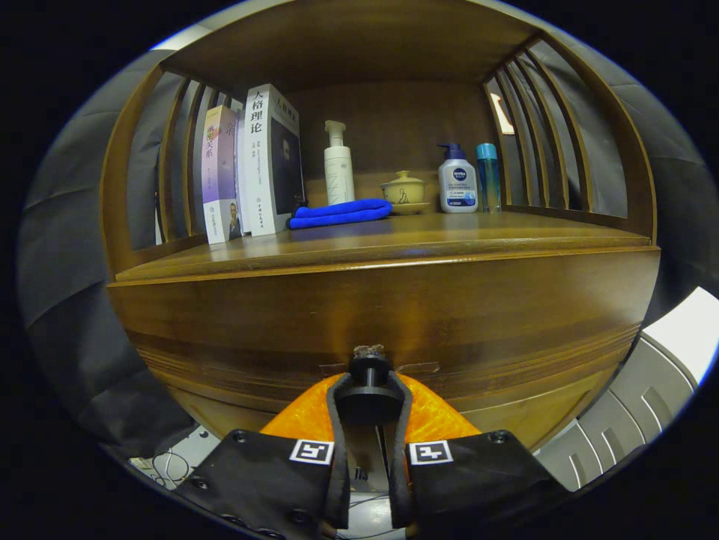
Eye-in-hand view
Query: What's the camera's distance to the white pump bottle at 338,165? [centimetres]
Result: 34
Query: What's the camera's distance to the tan lidded cup at 404,189? [centimetres]
Result: 35
Query: The drawer knob at 368,375 and the books at 254,165: which one is nearer to the camera?
Result: drawer knob
